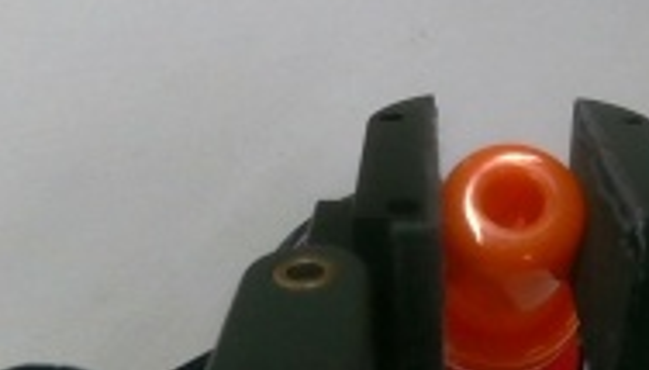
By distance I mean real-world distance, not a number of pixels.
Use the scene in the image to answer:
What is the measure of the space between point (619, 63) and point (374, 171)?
0.398 ft

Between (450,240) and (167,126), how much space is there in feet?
0.33

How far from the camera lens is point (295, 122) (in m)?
0.18

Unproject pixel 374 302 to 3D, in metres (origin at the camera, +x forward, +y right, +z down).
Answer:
(0.080, 0.006, 0.013)

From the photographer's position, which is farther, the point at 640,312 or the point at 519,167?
the point at 519,167

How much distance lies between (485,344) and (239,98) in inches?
4.04

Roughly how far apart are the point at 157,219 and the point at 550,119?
3.64 inches

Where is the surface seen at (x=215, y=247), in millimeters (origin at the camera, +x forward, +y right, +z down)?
(162, -22, 13)

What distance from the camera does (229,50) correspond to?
194 mm

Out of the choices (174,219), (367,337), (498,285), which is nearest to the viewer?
(367,337)

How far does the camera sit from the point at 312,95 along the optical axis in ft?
0.60

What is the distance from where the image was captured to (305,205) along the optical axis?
0.17 m

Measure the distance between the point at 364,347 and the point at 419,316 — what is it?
0.01 metres

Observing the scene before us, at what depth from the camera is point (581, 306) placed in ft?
0.31

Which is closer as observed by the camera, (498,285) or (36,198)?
(498,285)

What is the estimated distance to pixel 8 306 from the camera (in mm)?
158

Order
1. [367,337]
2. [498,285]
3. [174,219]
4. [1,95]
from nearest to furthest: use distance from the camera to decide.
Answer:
[367,337] < [498,285] < [174,219] < [1,95]

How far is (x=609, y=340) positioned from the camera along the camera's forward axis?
0.272 feet

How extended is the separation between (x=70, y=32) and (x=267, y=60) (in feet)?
0.16

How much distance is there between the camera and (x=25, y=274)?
16.2 centimetres

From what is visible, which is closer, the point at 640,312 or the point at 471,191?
the point at 640,312

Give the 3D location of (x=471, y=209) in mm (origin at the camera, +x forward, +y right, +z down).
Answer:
(98, 20, 3)

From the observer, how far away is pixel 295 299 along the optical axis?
0.237ft
